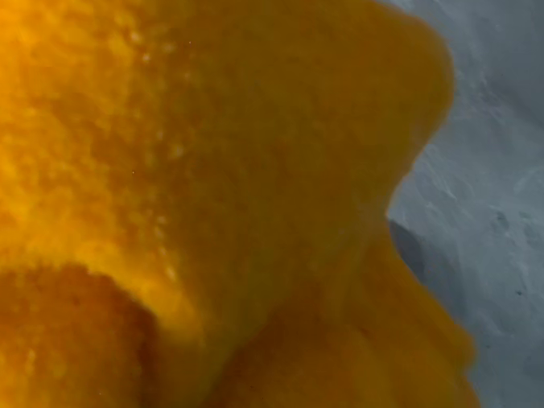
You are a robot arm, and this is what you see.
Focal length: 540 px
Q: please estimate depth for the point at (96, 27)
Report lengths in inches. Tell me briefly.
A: Maybe 2.2 inches.
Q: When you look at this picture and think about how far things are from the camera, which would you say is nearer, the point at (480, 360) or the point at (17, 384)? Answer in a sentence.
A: That's the point at (17, 384).
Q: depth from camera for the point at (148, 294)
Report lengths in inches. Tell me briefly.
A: Close to 2.7 inches.
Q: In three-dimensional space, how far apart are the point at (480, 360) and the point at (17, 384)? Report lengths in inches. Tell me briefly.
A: Just about 10.8 inches.
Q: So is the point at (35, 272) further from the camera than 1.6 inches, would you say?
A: yep
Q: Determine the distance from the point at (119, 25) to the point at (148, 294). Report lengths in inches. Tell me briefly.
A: Straight line: 1.2 inches.
